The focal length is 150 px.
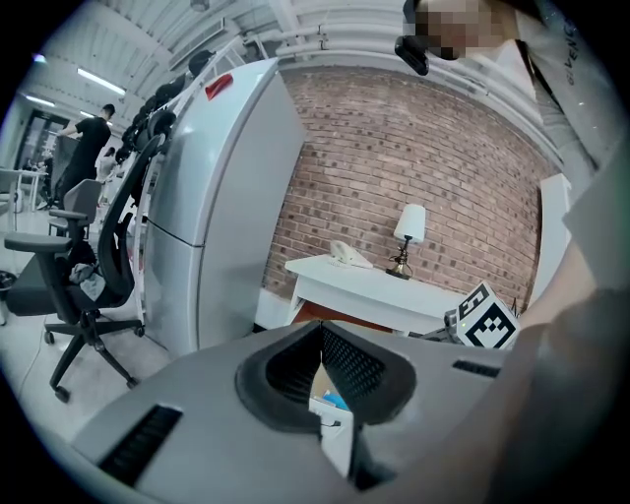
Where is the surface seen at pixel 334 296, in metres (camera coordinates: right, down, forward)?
(0.041, 0.119, 0.367)

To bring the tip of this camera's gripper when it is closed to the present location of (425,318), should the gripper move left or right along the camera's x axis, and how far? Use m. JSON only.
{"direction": "right", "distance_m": 0.258}

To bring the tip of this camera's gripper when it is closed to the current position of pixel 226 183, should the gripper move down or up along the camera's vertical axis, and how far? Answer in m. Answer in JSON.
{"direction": "up", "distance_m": 0.296}

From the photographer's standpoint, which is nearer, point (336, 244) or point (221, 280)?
point (221, 280)

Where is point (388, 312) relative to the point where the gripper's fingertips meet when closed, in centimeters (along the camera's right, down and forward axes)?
(16.4, 10.0, 22.0)

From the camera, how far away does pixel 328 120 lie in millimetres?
898

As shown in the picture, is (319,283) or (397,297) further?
(319,283)

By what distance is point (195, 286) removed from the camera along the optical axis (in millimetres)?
448

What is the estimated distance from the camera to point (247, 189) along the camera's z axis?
575 mm

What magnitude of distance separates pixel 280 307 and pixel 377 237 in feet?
2.607

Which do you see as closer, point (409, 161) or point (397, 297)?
point (397, 297)

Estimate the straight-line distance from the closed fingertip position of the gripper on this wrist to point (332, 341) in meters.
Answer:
0.022

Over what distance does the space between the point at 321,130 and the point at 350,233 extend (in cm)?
79.5

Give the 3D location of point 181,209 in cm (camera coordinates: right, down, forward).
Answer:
(-49.3, -14.9, 41.5)

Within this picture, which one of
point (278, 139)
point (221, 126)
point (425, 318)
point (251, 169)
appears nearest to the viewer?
point (425, 318)

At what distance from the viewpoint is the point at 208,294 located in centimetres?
51.7

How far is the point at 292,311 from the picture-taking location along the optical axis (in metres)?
0.393

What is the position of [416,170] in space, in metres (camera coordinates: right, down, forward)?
(0.632, -0.510, 0.782)

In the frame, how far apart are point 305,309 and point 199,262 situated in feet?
1.346

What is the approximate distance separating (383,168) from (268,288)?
3.683 ft

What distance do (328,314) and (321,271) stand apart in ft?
0.651

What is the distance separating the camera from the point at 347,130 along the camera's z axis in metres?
0.870

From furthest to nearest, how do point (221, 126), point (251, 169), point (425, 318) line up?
1. point (251, 169)
2. point (221, 126)
3. point (425, 318)

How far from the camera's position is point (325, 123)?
0.903m

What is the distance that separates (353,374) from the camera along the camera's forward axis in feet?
0.226

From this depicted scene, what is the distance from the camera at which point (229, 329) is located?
710 millimetres

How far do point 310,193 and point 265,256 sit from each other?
1.643 feet
